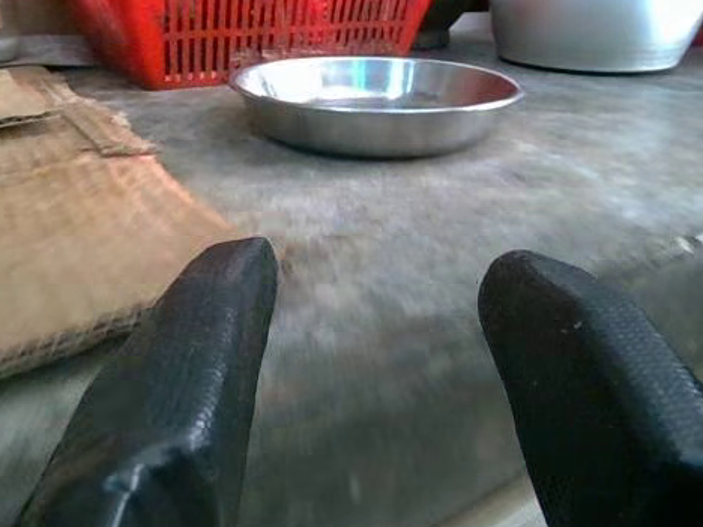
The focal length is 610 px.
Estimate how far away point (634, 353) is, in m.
0.067
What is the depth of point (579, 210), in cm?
25.3
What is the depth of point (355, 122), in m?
0.283
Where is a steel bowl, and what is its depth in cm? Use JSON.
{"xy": [395, 114], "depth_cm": 27.8}
